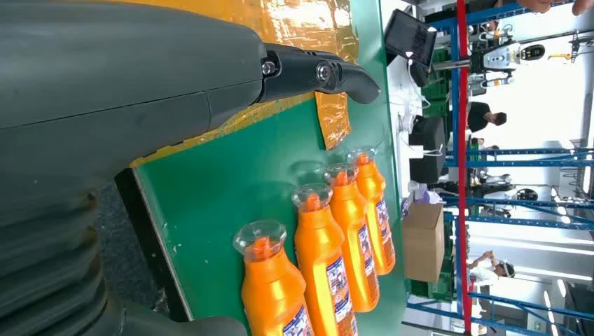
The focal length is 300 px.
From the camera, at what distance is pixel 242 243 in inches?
14.21
